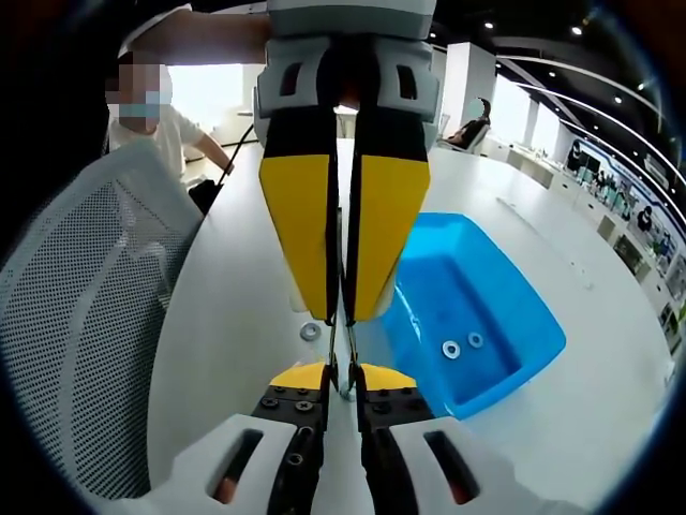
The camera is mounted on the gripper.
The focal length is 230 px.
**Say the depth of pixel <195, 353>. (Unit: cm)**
13.6 cm

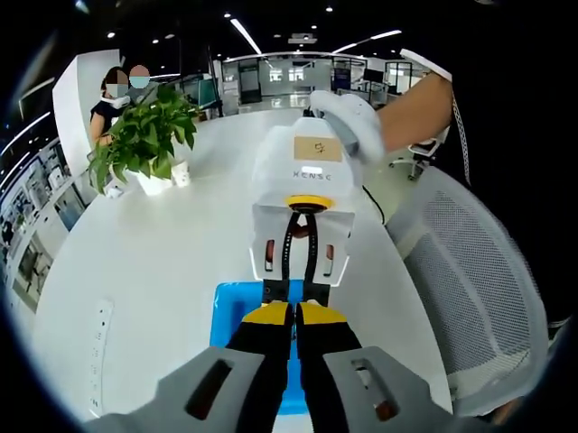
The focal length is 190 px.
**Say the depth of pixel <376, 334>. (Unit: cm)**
20.7 cm

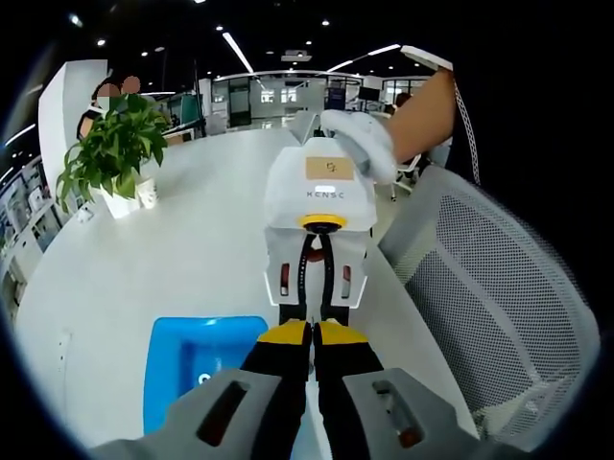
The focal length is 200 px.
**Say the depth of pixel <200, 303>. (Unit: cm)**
22.4 cm

